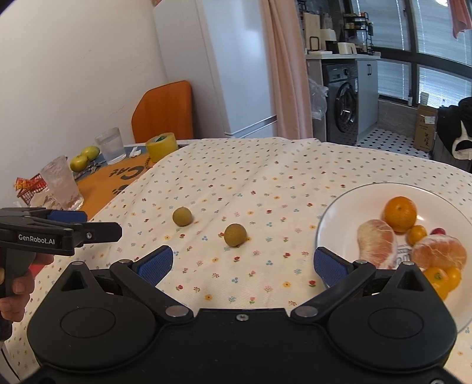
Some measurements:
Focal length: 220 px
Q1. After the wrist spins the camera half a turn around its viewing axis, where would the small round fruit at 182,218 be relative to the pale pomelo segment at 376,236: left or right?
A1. Right

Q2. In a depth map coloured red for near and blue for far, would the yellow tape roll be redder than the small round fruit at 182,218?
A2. No

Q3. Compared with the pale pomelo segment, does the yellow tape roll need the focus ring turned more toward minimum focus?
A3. No

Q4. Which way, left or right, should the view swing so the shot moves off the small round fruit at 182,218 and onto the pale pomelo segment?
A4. Right

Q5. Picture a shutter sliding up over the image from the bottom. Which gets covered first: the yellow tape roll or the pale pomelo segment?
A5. The pale pomelo segment

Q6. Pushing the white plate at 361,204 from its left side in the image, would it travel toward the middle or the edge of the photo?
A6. The edge

